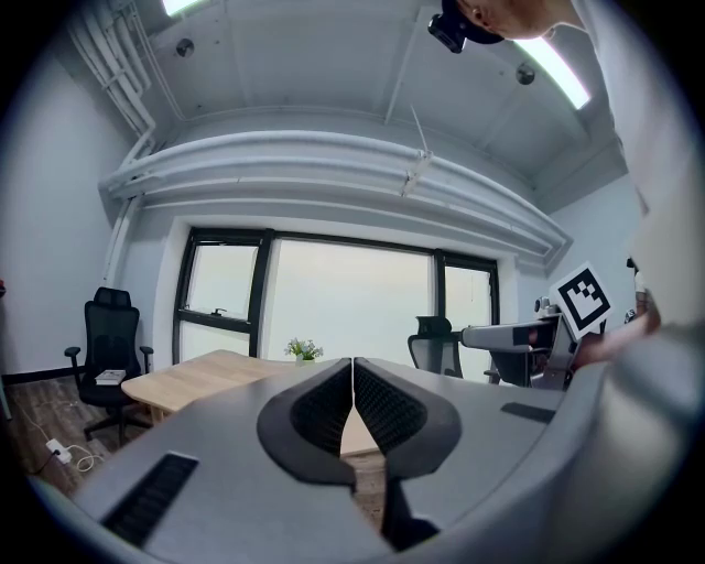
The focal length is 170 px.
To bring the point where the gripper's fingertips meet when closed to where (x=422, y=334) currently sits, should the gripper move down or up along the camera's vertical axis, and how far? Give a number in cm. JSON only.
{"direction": "down", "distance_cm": 34.8}

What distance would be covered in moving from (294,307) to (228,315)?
645 millimetres

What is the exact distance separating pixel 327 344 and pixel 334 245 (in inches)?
35.79

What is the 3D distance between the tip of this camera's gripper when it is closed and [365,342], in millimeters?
1422

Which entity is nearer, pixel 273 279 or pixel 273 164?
pixel 273 164

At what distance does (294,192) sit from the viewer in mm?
1209

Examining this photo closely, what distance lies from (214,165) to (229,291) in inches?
41.77

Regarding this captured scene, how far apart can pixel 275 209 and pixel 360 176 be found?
0.688 metres

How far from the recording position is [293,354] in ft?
3.026

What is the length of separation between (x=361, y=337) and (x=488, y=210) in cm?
157.4

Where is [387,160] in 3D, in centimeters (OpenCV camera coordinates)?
(21.4, -70.0, 83.0)

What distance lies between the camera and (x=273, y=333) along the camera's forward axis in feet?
4.437

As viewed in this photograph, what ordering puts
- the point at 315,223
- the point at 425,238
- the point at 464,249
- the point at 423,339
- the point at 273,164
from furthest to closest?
the point at 464,249 > the point at 425,238 > the point at 315,223 > the point at 423,339 > the point at 273,164

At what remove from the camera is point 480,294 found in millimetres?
1650

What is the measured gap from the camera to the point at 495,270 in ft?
5.530

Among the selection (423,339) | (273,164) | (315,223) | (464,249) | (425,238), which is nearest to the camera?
(273,164)

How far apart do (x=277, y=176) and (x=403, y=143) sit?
843mm

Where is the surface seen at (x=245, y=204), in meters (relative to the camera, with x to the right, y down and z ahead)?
(-0.858, -0.620, 1.150)

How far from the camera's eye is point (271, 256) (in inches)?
55.38

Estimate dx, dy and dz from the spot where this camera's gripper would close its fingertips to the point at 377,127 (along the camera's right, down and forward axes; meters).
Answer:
(0.154, -0.979, 0.673)

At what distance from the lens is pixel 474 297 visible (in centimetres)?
162.5

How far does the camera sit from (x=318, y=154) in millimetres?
820

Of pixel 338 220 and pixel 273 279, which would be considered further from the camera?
pixel 273 279

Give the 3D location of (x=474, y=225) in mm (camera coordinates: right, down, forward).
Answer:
(1258, -560, 1413)

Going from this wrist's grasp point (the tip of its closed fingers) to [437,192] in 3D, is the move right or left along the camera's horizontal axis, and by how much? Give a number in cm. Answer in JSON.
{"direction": "right", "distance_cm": 62.4}

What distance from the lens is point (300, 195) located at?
3.973ft
